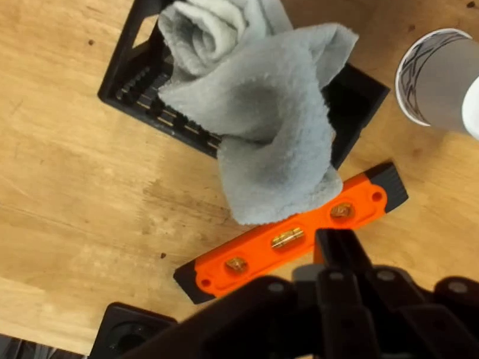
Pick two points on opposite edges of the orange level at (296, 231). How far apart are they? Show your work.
True span ≈ 22.7 cm
Edges: (182, 288), (400, 180)
Apparent span = sqrt((400 - 182)^2 + (288 - 180)^2) = 243 px
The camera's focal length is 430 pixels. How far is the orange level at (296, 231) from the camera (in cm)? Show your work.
Depth = focal length * true span / apparent span = 430 * 22.7 / 243 = 40.2 cm
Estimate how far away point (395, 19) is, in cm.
34.0
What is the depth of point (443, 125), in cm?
31.8
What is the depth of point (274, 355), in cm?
12.3
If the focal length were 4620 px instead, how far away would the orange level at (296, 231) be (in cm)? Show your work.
Depth = focal length * true span / apparent span = 4620 * 22.7 / 243 = 431.6 cm
